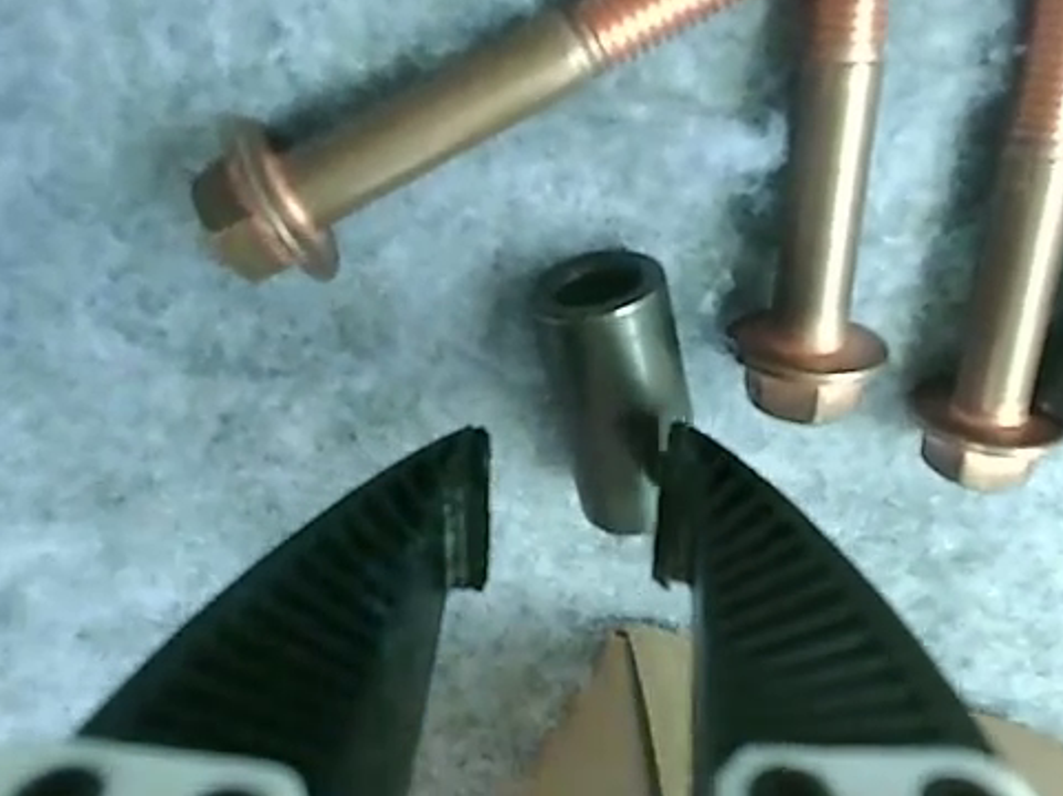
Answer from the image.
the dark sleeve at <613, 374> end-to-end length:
0.04 m.
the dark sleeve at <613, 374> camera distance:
0.12 m.
